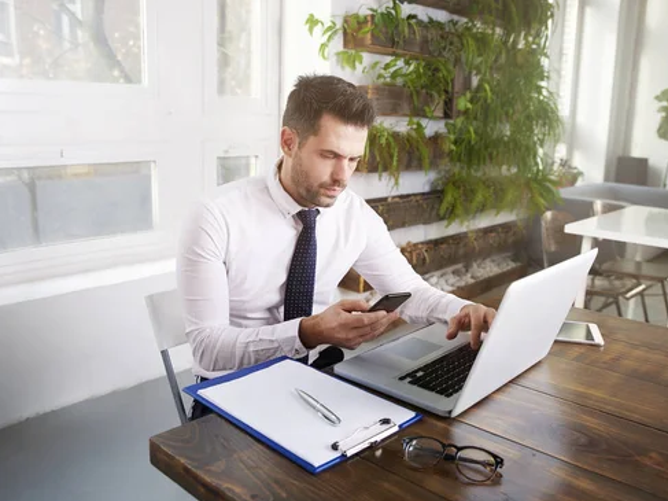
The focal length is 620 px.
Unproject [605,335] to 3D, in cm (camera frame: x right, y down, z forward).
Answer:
(64, 20, 145)

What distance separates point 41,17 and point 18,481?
5.25 feet

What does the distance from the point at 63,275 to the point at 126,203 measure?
1.27ft

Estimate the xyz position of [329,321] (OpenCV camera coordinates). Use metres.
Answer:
(-0.01, 0.14, 1.22)

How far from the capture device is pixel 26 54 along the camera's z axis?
225cm

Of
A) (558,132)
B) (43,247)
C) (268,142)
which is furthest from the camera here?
(558,132)

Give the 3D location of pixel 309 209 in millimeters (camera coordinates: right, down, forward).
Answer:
(-63, -105, 1585)

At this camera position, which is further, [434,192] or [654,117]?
[654,117]

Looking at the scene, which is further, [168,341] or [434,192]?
[434,192]

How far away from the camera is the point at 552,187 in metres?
4.37

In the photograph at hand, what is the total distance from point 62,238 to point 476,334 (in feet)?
5.96

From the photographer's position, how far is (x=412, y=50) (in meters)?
3.25

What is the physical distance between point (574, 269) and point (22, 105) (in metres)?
1.99

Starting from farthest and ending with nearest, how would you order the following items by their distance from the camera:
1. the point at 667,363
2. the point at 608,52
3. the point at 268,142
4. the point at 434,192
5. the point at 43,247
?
the point at 608,52 → the point at 434,192 → the point at 268,142 → the point at 43,247 → the point at 667,363

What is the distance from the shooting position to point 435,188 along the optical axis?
12.2ft

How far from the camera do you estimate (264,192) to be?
1590mm

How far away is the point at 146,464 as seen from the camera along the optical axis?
209 cm

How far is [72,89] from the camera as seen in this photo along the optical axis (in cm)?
235

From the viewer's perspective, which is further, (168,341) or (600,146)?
(600,146)

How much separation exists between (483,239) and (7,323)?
9.56ft

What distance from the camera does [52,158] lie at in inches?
92.3

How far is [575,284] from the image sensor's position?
3.93 feet

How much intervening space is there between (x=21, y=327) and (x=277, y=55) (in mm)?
1691
